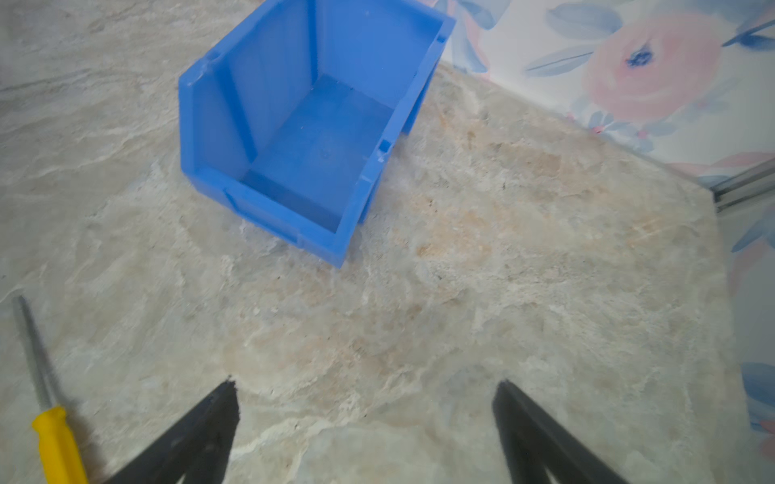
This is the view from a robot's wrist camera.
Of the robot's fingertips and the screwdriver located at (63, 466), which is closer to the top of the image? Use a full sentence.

The robot's fingertips are closer to the top edge than the screwdriver located at (63, 466).

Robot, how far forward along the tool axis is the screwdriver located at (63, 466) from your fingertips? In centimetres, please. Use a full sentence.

In the gripper's forward direction, the gap from the tips to the screwdriver located at (63, 466) measures 3.6 centimetres.

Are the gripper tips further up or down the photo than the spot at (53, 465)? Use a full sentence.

In the photo, the gripper tips appear further up.

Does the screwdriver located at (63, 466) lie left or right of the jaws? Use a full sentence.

The screwdriver located at (63, 466) lies to the gripper's left.

